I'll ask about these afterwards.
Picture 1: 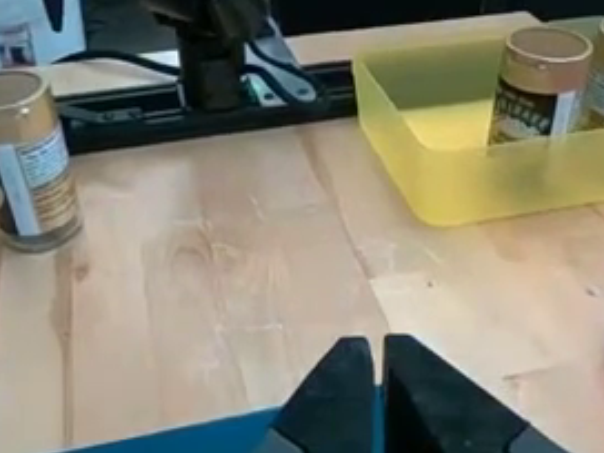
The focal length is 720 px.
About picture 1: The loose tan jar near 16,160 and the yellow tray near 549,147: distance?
Approx. 0.348 metres

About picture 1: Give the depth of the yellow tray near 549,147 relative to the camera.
Approx. 0.488 metres

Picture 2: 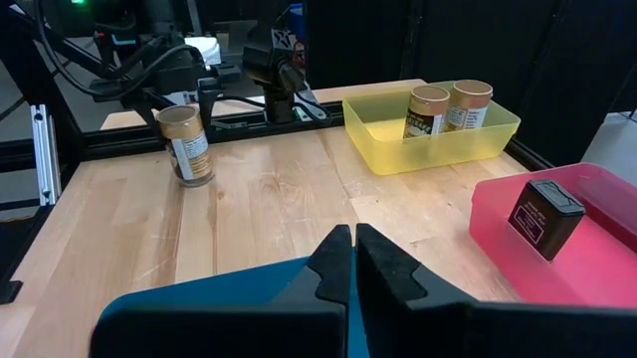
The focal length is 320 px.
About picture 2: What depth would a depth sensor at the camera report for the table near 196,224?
Approx. 0.433 metres

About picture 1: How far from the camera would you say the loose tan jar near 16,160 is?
Approx. 0.451 metres

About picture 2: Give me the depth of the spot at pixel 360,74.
Approx. 1.409 metres

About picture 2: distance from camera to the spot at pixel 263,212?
Approx. 0.452 metres

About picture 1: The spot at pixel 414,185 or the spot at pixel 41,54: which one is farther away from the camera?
The spot at pixel 41,54

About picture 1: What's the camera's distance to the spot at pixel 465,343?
Approx. 0.425 metres

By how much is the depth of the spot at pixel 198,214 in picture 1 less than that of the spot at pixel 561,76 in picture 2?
0.846 metres

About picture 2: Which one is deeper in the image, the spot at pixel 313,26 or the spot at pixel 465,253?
The spot at pixel 313,26

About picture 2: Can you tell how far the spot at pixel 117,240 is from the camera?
Approx. 0.412 metres

